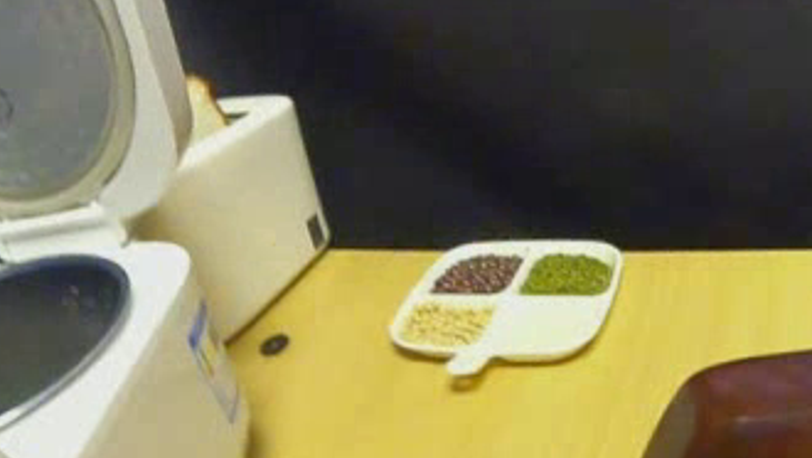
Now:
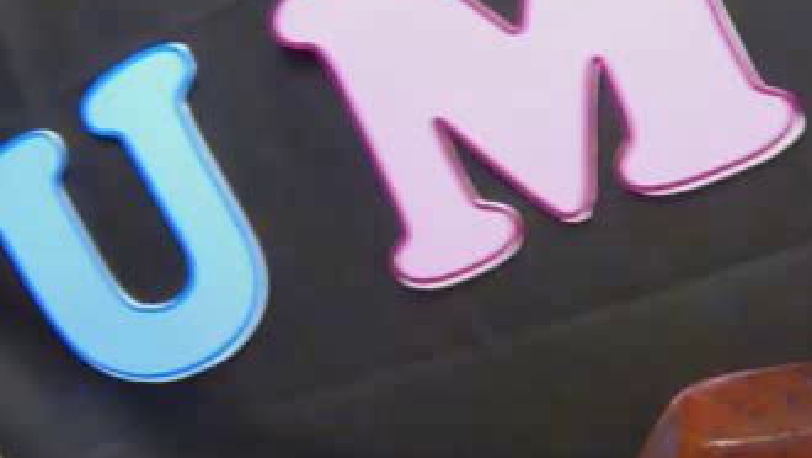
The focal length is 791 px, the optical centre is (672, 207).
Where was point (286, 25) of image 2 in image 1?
out of view
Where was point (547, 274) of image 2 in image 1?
out of view
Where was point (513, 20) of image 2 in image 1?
out of view
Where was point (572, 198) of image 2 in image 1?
out of view
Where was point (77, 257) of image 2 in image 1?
out of view
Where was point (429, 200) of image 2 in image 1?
out of view
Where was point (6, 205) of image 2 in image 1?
out of view
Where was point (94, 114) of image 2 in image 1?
out of view
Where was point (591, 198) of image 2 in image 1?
out of view
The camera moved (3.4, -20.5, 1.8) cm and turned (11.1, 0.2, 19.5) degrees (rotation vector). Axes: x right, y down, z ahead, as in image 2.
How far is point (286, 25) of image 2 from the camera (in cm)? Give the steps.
Same point in image 1: out of view, so can't triangulate
Depth ≈ 58.5 cm
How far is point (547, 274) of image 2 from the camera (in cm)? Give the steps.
Same point in image 1: out of view, so can't triangulate
Depth ≈ 65.1 cm
